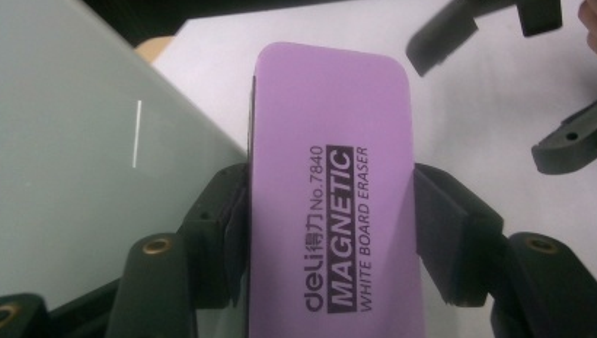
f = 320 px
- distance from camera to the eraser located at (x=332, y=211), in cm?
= 8.0
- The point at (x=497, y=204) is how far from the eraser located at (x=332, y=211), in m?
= 0.145
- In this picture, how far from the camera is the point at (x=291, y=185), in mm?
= 79
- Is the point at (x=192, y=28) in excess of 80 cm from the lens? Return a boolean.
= False
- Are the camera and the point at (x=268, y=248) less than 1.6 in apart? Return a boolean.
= False
